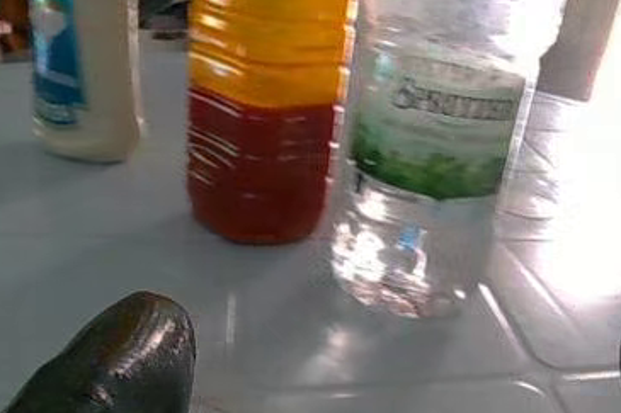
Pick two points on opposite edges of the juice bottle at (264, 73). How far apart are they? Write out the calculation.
Physical span ≈ 6.2 cm
Edges: (188, 69), (340, 77)
Span in the image = sqrt((340 - 188)^2 + (77 - 69)^2) = 152 px
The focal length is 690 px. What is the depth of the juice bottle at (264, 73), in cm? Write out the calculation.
Depth = focal length * physical span / span in the image = 690 * 6.2 / 152 = 28.1 cm
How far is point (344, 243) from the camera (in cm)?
25.8
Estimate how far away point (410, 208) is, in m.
0.236
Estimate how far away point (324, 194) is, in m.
0.305
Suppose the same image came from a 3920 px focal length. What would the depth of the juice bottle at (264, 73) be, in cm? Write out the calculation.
Depth = focal length * physical span / span in the image = 3920 * 6.2 / 152 = 159.9 cm
